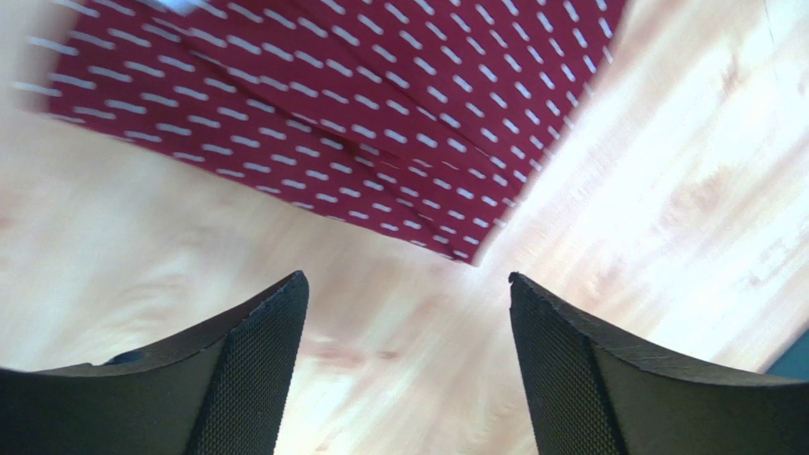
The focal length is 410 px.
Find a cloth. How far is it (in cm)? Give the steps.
Location: (377, 108)
Edge pixels: (97, 131), (562, 131)
Span in pixels = 562 − 97 = 465 px
Actual span ≈ 22.7 cm
Depth = focal length × actual span / span in pixels = 410 × 22.7 / 465 = 20.0 cm
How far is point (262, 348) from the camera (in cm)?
10.5
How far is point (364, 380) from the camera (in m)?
0.25
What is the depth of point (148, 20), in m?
0.17
